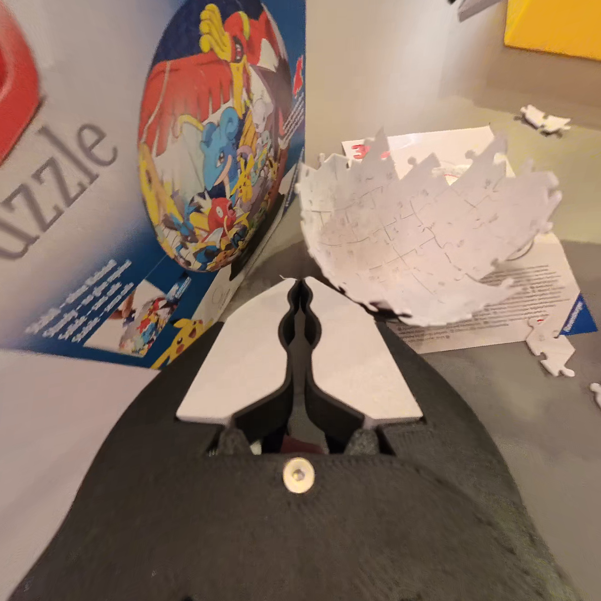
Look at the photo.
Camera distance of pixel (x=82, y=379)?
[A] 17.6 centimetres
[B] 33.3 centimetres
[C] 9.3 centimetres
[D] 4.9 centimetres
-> [A]
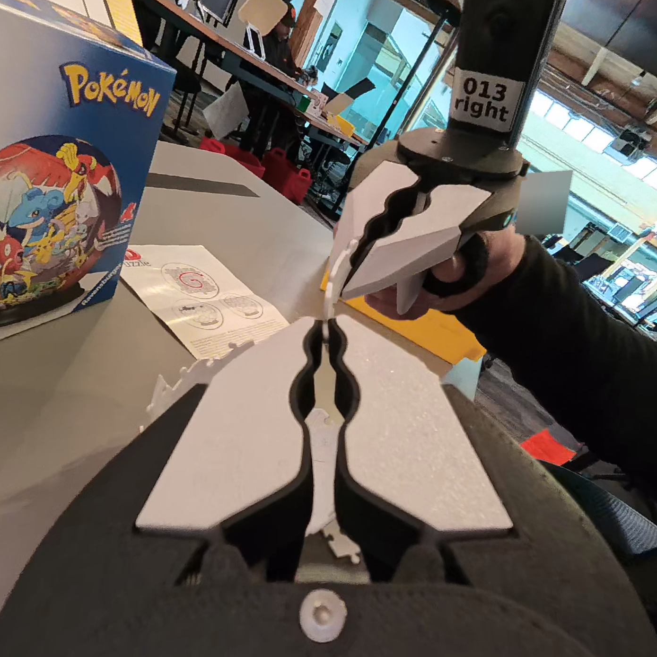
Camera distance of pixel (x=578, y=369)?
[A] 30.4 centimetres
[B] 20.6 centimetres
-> [A]
